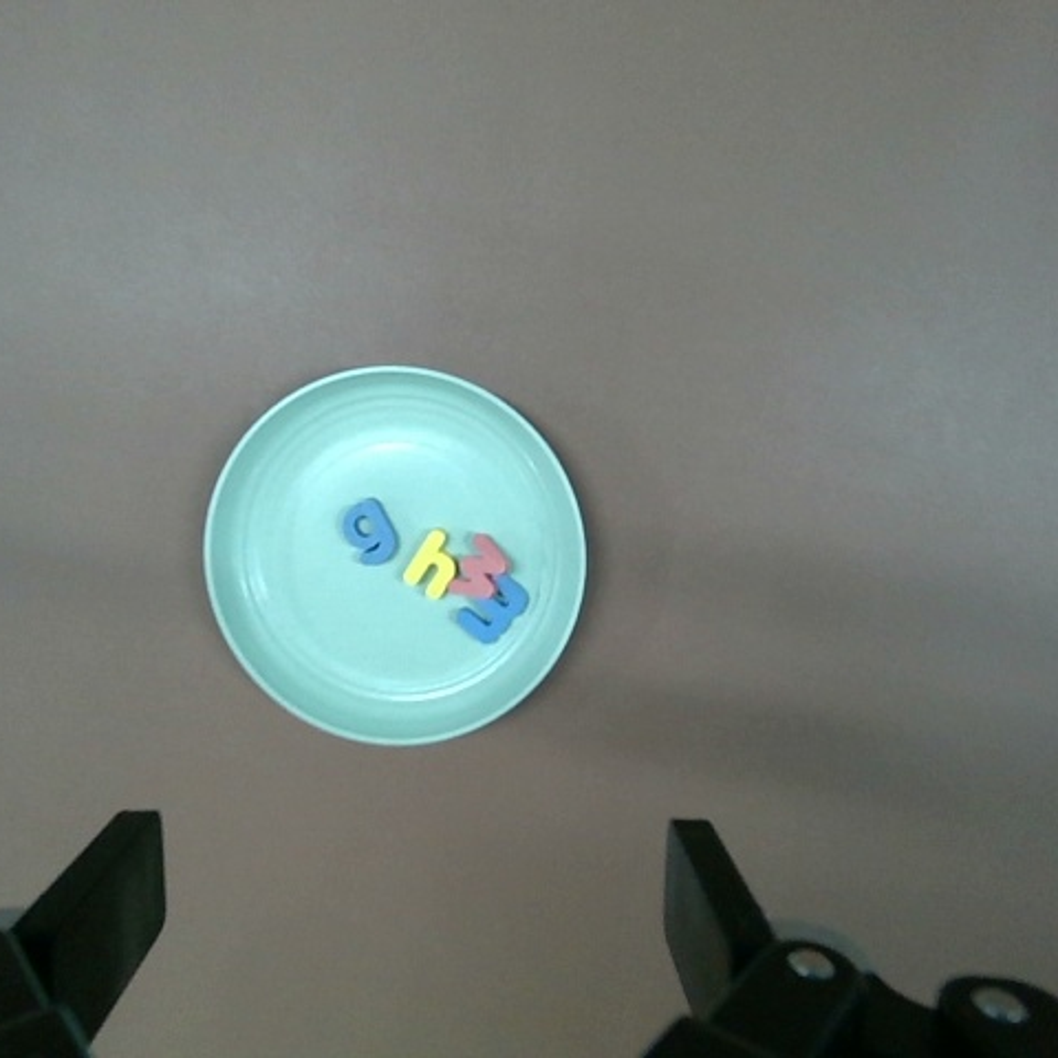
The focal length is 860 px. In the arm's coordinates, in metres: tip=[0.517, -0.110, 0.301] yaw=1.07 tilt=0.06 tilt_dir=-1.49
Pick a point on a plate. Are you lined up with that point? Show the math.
Plate: at (371, 660)
Going straight down, the gripper lands at: (479, 587)
Offset right in the image: about -0.061 m
Offset up in the image: about -0.043 m
Image right, in the arm's axes = (cos(yaw), sin(yaw)) = (cos(1.07), sin(1.07)) = (0.480, 0.877)
Image up, in the arm's axes = (-sin(yaw), cos(yaw)) = (-0.877, 0.480)
Move = offset right * image right + offset up * image up = -0.061 * (0.480, 0.877) + (-0.043) * (-0.877, 0.480) = (0.008, -0.074) m
Goal = tip + move = (0.517, -0.110) + (0.008, -0.074) = (0.525, -0.184) m
Length of the move = sqrt(0.008^2 + (-0.074)^2) = 0.074 m
Lined up (within 0.02 m)? 0.074 >= 0.02, so no
